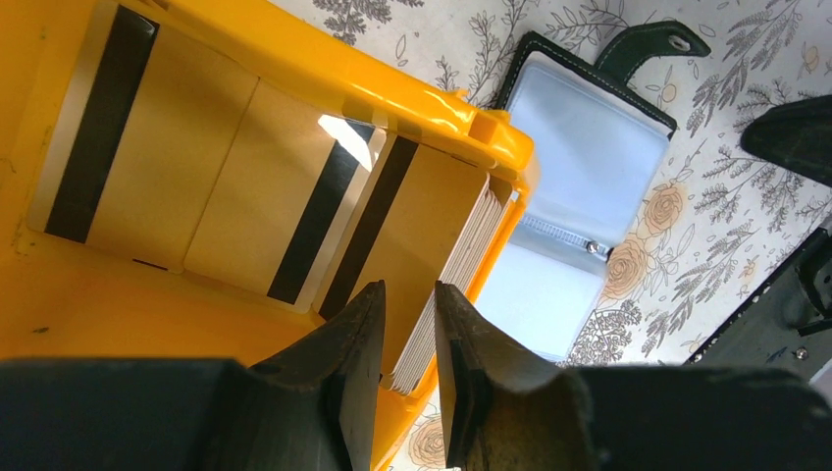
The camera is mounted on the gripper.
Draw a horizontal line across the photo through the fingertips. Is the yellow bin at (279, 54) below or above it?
above
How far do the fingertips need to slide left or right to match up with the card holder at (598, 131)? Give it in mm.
right: 90 mm
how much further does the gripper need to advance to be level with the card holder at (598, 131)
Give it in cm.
8.9 cm
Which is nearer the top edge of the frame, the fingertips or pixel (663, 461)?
the fingertips
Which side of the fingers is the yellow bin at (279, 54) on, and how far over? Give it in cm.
left: 2.9 cm
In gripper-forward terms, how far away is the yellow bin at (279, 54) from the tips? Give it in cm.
1.2 cm
